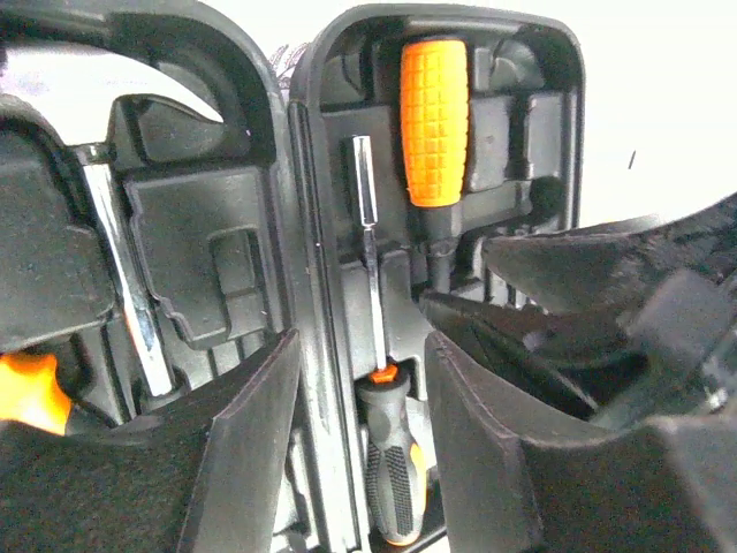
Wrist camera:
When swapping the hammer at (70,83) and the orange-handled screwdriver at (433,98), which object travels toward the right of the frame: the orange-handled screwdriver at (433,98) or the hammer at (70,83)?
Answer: The hammer
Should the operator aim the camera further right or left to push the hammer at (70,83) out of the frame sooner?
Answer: Right
